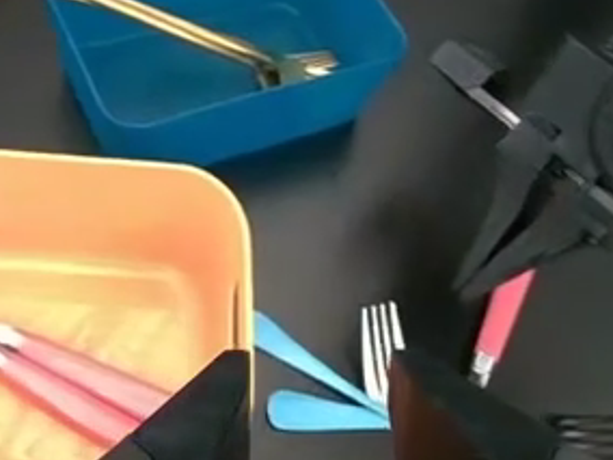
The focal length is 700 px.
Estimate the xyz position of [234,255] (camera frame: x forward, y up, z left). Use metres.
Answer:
(0.323, -0.012, 0.034)

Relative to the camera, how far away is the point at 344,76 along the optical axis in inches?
15.74

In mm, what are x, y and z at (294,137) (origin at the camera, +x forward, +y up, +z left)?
(438, 57, 8)

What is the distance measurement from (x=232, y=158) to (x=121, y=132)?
88mm

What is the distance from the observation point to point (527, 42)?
1.777ft

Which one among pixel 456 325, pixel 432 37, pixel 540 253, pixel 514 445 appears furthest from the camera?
pixel 432 37

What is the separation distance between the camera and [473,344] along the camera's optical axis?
402 mm

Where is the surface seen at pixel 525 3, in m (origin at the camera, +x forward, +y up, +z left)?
(0.564, 0.176, -0.169)

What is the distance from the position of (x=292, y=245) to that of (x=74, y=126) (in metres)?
0.15

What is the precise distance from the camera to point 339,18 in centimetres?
46.3

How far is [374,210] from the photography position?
433mm

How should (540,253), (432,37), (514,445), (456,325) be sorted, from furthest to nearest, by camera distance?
1. (432,37)
2. (456,325)
3. (540,253)
4. (514,445)

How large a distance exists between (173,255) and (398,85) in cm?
21.4

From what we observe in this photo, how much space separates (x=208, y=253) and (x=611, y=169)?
0.18 metres

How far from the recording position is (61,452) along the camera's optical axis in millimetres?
319

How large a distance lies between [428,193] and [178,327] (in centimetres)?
18.3

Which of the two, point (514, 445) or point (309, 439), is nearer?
point (514, 445)

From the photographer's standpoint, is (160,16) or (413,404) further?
(160,16)

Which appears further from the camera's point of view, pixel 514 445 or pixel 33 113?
pixel 33 113

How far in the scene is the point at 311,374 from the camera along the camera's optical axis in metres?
0.37

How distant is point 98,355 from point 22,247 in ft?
0.23

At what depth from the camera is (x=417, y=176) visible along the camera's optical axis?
453 millimetres

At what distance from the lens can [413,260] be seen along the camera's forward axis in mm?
422
